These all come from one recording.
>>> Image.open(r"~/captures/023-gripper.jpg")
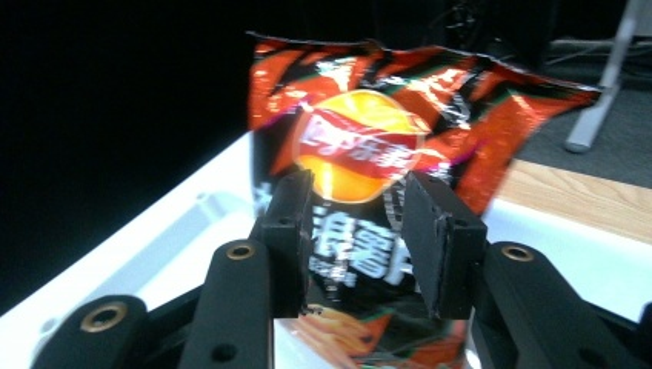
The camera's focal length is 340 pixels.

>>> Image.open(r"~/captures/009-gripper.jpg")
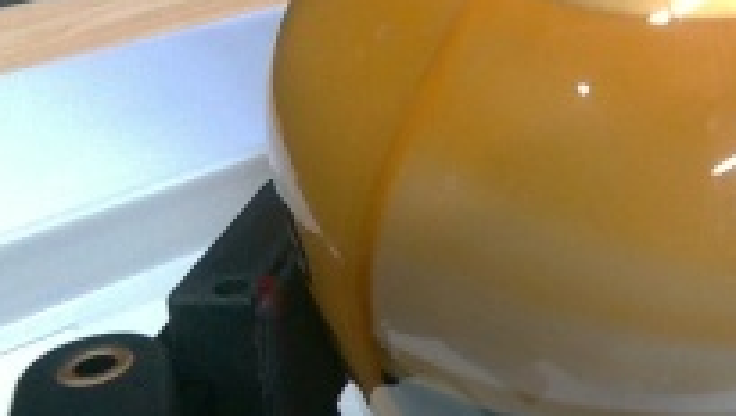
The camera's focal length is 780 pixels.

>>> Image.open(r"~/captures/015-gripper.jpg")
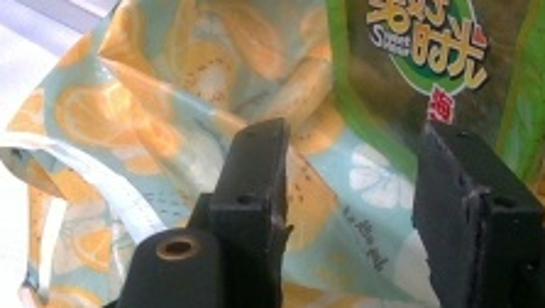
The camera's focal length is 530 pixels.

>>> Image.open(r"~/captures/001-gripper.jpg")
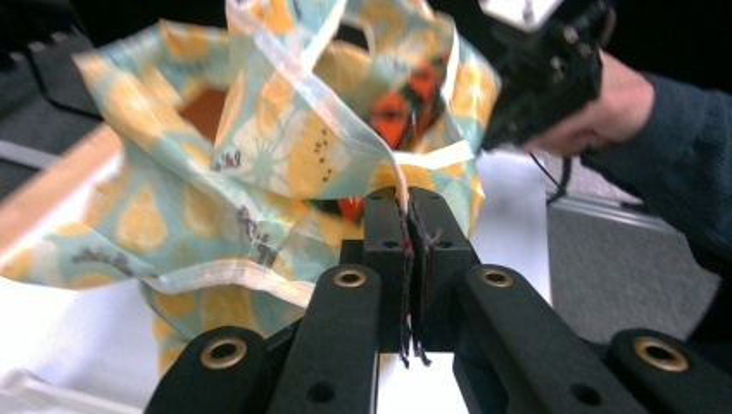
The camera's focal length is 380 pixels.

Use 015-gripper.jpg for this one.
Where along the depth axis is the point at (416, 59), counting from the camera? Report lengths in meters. 0.168
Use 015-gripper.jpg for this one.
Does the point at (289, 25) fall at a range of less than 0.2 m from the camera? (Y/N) N
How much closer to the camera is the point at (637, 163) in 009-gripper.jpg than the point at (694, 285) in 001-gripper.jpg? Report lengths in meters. 0.962
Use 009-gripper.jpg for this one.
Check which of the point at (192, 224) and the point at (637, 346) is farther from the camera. point at (192, 224)
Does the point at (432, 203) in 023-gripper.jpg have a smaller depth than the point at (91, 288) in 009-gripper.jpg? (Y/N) Y
